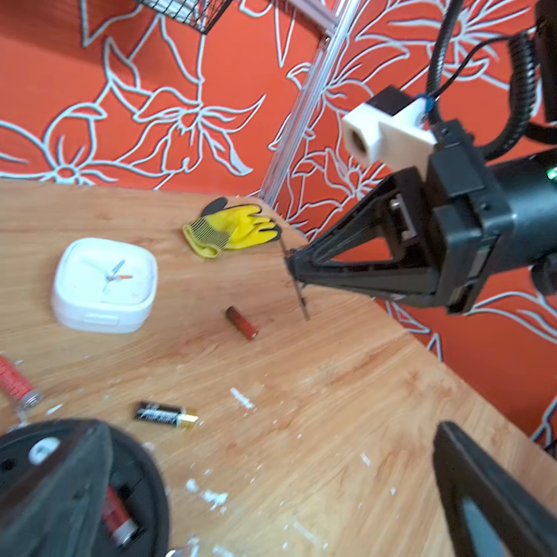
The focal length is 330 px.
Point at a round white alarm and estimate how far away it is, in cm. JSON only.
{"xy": [107, 273], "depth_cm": 34.8}
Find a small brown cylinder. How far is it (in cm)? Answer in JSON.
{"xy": [232, 314], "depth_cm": 42.0}
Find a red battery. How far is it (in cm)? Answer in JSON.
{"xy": [15, 384], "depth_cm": 24.6}
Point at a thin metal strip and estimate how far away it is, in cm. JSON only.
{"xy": [289, 139], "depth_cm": 82.9}
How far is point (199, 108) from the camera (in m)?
0.643
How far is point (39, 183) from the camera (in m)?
0.488
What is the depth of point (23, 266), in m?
0.354
